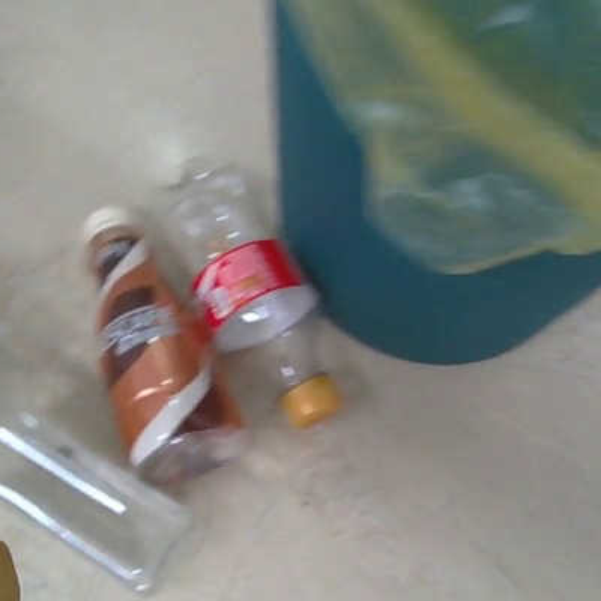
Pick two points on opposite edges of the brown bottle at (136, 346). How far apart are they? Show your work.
Physical size ~ 5.0 cm
Edge pixels: (100, 361), (195, 323)
Size in pixels = sqrt((195 - 100)**2 + (361 - 323)**2) = 102 px
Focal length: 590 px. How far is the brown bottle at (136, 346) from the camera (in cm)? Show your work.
Distance = focal length * physical size / size in pixels = 590 * 5.0 / 102 = 28.9 cm
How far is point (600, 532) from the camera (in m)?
0.329
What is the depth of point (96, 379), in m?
0.337
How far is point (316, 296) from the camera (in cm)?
33.3
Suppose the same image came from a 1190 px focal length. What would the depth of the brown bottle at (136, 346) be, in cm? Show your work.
Distance = focal length * physical size / size in pixels = 1190 * 5.0 / 102 = 58.3 cm
